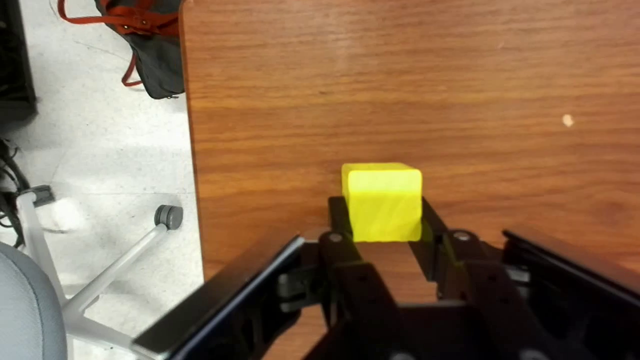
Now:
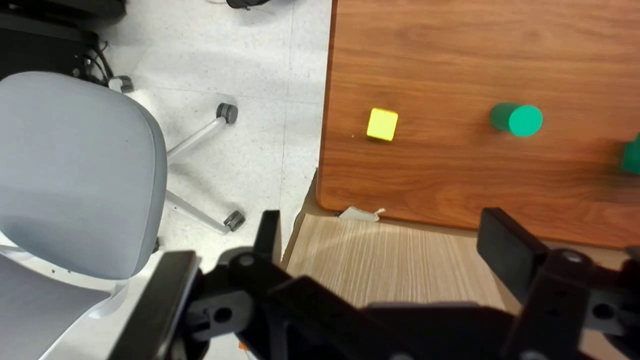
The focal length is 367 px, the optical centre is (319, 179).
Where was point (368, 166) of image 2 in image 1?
out of view
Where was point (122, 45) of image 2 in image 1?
[36, 149]
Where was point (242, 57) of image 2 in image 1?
[181, 148]
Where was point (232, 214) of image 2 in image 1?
hidden
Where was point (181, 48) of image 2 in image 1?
[106, 146]
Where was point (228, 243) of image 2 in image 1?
out of view
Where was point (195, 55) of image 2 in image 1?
[124, 152]
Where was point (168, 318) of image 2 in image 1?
on the gripper
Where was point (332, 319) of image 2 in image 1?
on the gripper
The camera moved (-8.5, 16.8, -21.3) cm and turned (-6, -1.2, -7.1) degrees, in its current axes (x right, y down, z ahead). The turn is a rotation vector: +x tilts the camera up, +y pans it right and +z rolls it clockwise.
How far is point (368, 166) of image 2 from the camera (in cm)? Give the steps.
In image 1: out of view, so can't triangulate
Depth ≈ 45.9 cm
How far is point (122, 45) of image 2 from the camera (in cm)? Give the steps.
In image 1: (36, 149)
Lens distortion: small
Corrected for the turn = (36, 149) rotated by (6, 1.2, 7.1) degrees = (51, 76)
Disparity in x = 51 − 122 = -71 px
Pixels from centre = 51 − 319 = -268 px
Depth = (focal length × move right − pixels from centre × move ahead) / disparity = (367 × (-8.5) − (-268) × (-21.3)) / (-71) = (-3119.5 − 5708.4) / (-71) = -8827.9 / (-71) = 124.3 cm
